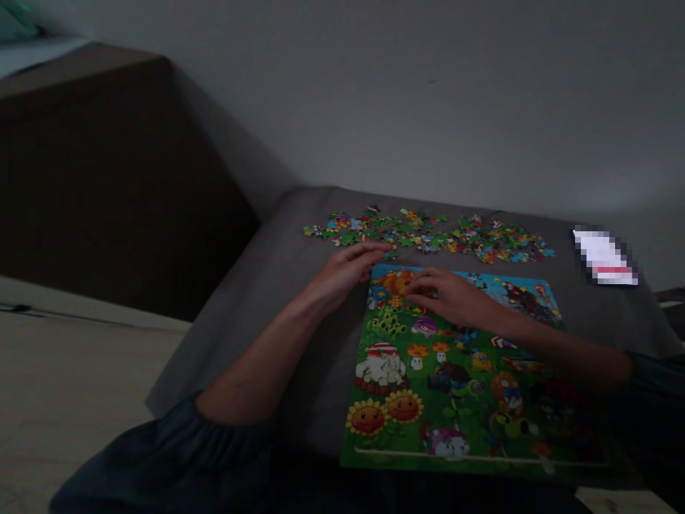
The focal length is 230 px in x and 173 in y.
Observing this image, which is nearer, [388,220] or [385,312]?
[385,312]

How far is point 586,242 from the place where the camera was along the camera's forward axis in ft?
1.29

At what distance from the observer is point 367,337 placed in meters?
0.30

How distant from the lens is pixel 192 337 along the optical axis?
1.048 feet

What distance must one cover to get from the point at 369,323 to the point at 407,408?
0.13 m

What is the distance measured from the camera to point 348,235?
1.347 feet

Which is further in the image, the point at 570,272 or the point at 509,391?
the point at 570,272

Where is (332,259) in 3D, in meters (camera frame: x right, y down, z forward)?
(-0.012, 0.004, 0.292)

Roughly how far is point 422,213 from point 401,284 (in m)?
0.21

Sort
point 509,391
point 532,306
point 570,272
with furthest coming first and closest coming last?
point 570,272
point 532,306
point 509,391

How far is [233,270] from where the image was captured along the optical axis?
1.256ft

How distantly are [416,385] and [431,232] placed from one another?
314 mm

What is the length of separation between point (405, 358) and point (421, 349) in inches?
1.01

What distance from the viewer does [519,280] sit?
34.1 cm

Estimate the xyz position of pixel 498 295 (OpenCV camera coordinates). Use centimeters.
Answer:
(24.7, 8.2, 32.4)

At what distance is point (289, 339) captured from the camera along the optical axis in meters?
0.24

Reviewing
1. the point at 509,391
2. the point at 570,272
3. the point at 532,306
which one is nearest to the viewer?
the point at 509,391

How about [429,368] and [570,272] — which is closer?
[429,368]

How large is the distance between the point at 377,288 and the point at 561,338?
22.9 cm

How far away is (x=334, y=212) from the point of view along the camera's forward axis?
1.474 ft

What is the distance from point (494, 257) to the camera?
1.212ft

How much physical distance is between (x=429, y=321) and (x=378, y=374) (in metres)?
0.11

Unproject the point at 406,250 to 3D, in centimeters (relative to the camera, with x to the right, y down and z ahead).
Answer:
(11.1, -1.6, 38.8)
